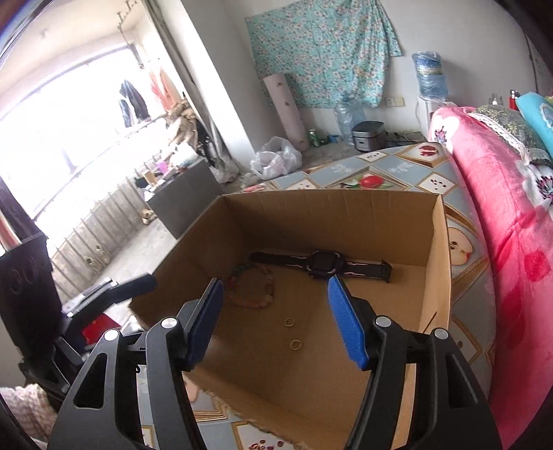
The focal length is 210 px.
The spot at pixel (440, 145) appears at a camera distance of 0.380m.
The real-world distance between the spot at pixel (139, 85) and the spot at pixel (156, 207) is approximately 1.563m.
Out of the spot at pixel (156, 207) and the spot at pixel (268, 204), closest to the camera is the spot at pixel (268, 204).
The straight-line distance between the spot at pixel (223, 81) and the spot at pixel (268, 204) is 1.678m.
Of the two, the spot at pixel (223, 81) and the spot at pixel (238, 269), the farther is the spot at pixel (223, 81).
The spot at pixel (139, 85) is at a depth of 1.599m.
